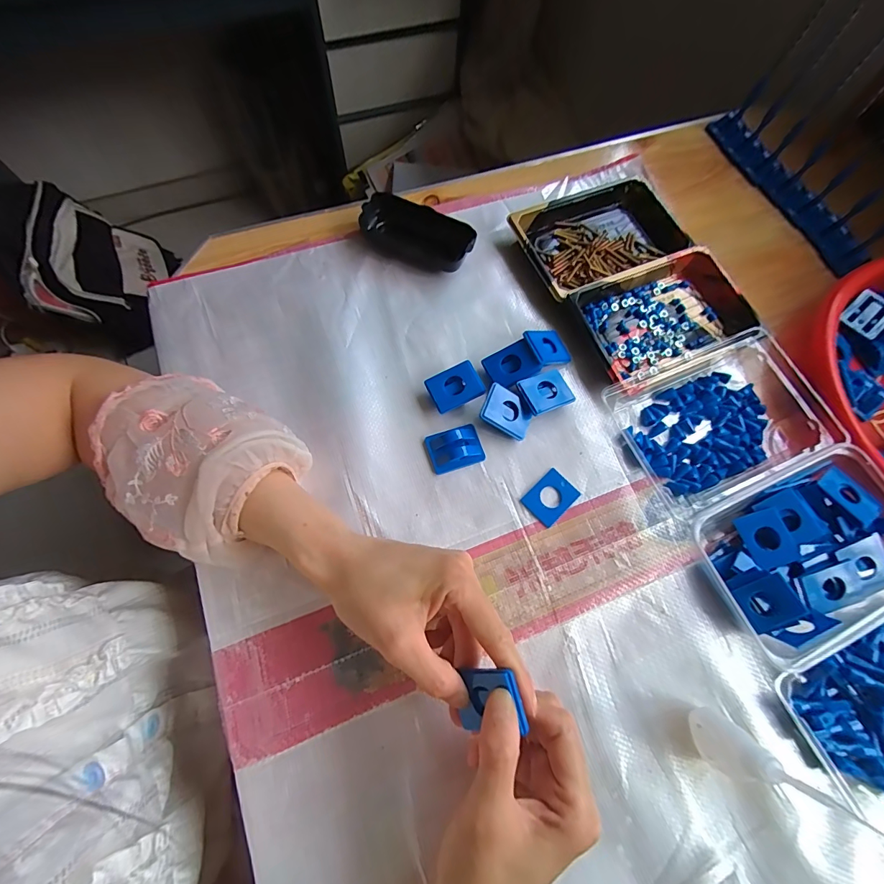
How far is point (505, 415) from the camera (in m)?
0.348
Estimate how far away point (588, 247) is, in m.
0.411
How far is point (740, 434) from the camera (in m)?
0.338
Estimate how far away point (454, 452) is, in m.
0.335
